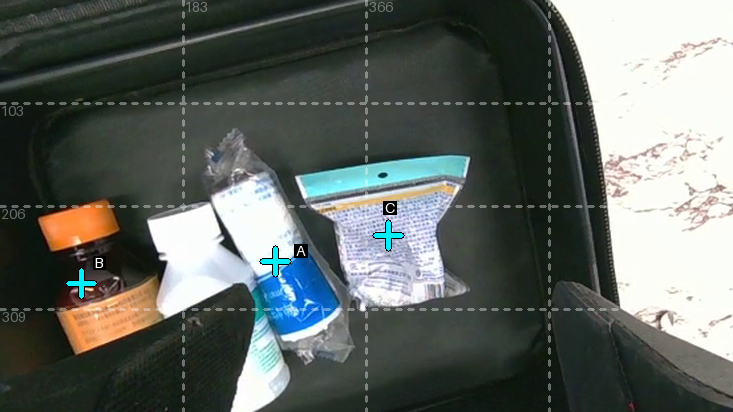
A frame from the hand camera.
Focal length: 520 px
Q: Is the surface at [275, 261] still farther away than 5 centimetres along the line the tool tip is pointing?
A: yes
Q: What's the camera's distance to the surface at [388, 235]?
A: Depth: 25.2 centimetres.
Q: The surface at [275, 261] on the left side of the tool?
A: yes
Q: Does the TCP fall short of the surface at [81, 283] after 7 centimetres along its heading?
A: no
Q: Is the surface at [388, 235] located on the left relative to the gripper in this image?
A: yes
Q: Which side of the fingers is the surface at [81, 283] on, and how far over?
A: My estimate is 14.6 centimetres to the left.
